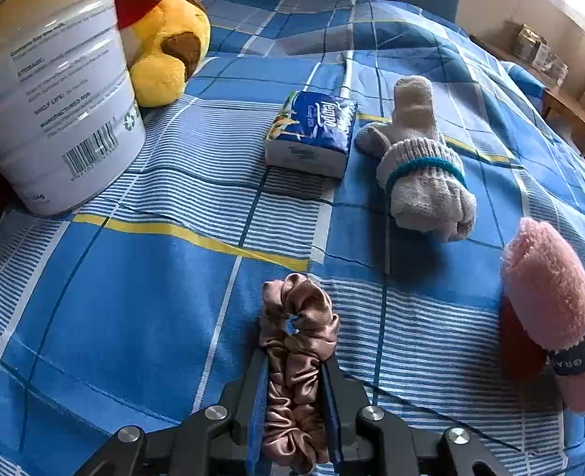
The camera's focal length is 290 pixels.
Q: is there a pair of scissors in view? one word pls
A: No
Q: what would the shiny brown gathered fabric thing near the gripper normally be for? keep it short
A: tying back hair
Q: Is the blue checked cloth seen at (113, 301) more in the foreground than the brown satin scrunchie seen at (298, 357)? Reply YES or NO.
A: NO
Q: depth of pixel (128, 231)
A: Roughly 15 cm.
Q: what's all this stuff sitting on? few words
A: a blue plaid cloth
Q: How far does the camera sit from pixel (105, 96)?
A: The depth is 14 cm.
